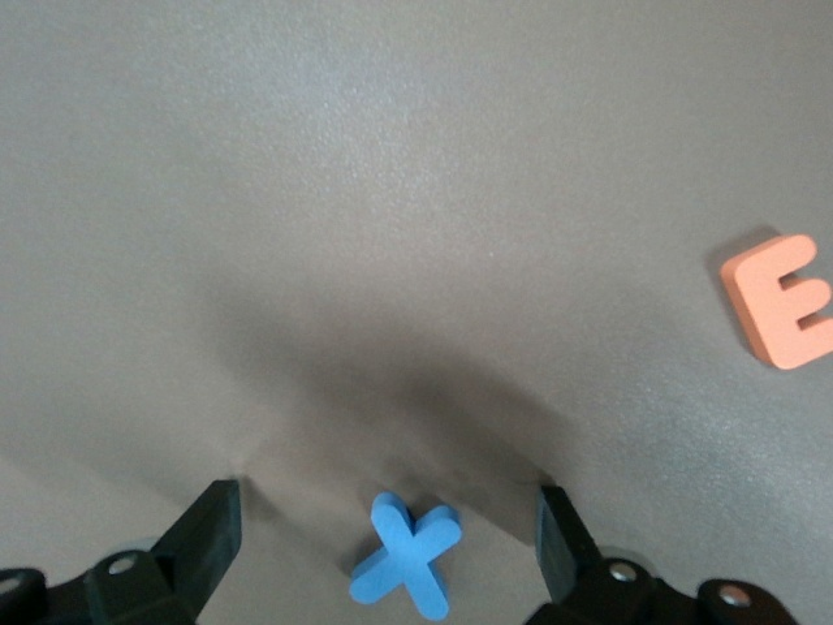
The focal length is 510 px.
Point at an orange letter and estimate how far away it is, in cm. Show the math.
Location: (776, 305)
Endpoints: (761, 245), (811, 360)
Apparent size = sqrt((811 - 761)^2 + (360 - 245)^2) = 125 px
Actual size: about 3.3 cm
Depth = focal length * actual size / apparent size = 510 * 3.3 / 125 = 13.5 cm
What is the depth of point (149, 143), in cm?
13.8
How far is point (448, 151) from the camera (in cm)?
13.4
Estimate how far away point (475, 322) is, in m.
0.140
